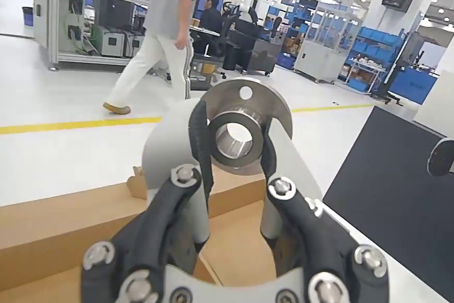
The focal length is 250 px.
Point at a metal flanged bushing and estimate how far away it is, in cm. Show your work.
Pixel: (242, 105)
Endpoints: (242, 77), (257, 173)
Size in the image = sqrt((257 - 242)**2 + (173 - 77)**2) = 97 px
Physical size ~ 5.4 cm
Distance = focal length * physical size / size in the image = 250 * 5.4 / 97 = 13.9 cm
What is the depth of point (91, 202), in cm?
54.0
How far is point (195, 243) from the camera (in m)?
0.098
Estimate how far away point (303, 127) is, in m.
3.234
